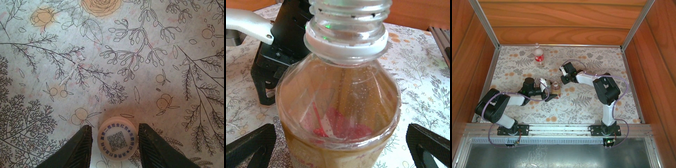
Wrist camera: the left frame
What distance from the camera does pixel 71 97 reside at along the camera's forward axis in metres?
0.11

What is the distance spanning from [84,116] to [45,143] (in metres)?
0.04

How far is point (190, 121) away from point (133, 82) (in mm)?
54

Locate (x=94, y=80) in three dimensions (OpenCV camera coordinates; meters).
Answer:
(-0.015, -0.004, 0.113)

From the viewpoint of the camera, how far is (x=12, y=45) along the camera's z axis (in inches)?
4.68

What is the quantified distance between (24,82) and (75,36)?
0.194 ft

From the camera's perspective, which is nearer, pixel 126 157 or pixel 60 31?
pixel 126 157

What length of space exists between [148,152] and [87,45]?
0.09 metres

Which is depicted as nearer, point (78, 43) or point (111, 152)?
point (111, 152)

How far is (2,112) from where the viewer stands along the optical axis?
0.11 m

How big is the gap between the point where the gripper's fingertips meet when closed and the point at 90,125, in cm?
2.5

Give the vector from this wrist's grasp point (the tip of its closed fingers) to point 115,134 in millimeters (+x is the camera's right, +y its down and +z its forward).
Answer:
(0, 3, 1)

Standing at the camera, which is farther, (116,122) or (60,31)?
(60,31)

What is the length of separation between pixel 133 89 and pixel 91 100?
35mm

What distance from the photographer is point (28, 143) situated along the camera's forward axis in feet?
0.36

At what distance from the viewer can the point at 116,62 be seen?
4.48 inches

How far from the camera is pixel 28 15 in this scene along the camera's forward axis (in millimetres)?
121

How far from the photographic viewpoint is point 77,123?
0.11m

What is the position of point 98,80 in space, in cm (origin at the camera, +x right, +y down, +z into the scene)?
(-1.2, -0.4, 11.3)

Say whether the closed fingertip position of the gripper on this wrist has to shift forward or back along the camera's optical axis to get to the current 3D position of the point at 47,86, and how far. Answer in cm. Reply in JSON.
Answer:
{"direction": "forward", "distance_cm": 1.8}

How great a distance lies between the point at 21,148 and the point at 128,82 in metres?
0.10

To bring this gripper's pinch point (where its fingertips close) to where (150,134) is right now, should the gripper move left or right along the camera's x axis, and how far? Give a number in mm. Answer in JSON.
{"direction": "right", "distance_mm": 18}

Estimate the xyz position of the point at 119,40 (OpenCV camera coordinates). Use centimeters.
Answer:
(0.6, -3.8, 11.5)

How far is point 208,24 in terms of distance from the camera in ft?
0.37

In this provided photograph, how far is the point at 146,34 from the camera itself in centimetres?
11.5
